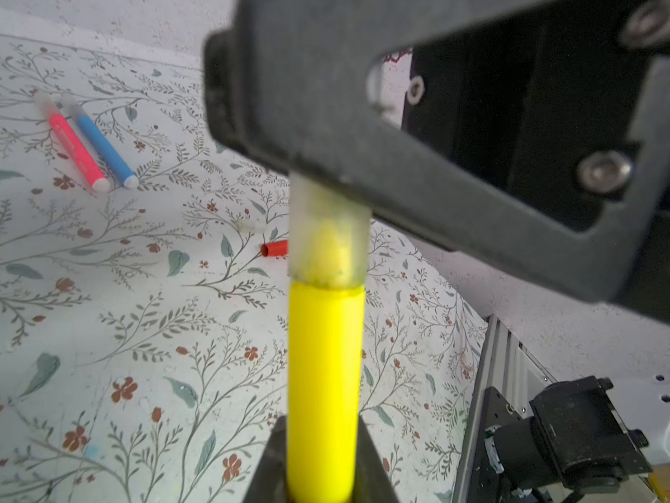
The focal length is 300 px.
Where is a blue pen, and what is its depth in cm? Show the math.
Pixel: (86, 125)
Edges: (61, 95), (135, 188)
Apparent span = sqrt((135 - 61)**2 + (188 - 95)**2) = 119 px
Physical span ~ 13.8 cm
Depth = focal length * physical span / apparent span = 300 * 13.8 / 119 = 34.8 cm
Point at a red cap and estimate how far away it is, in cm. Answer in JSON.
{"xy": [270, 250], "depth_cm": 37.6}
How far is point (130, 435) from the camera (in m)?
0.211
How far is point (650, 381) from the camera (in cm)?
28.2
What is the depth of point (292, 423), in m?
0.066
